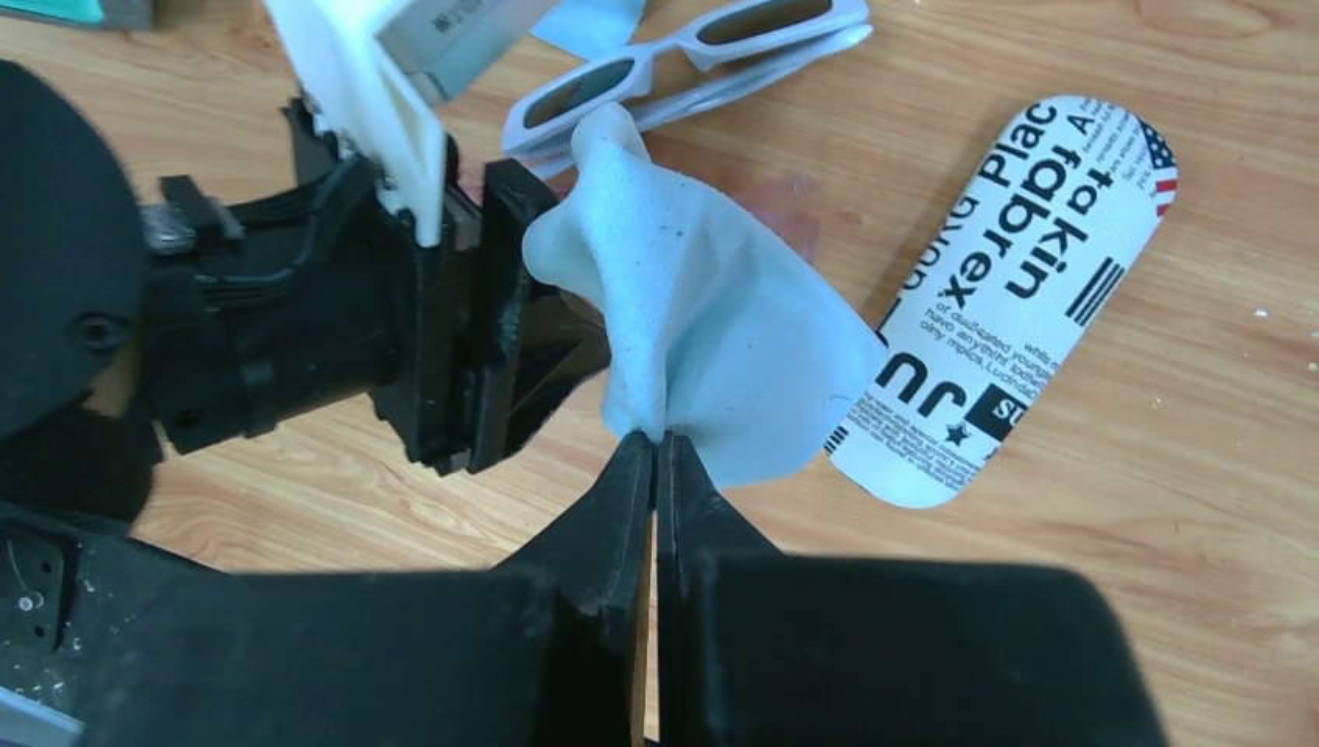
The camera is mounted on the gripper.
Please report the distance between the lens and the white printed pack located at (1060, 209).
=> roughly 22.3 centimeters
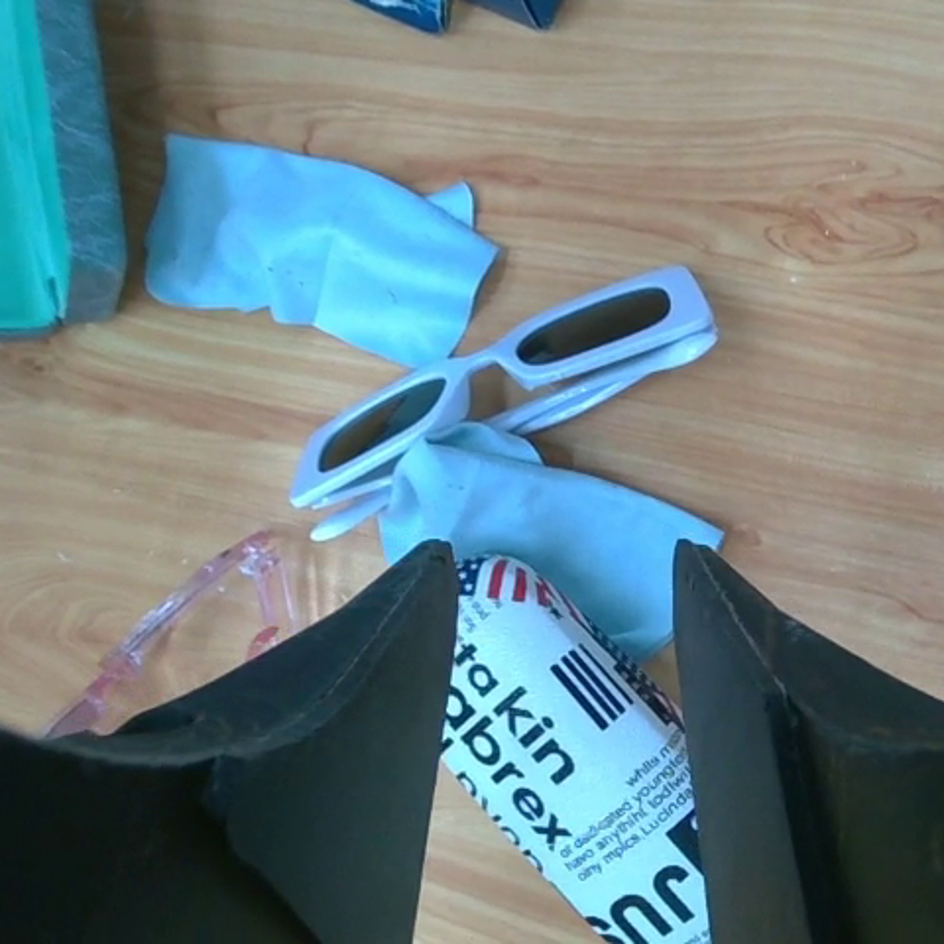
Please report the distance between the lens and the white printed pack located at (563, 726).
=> roughly 24.1 centimeters
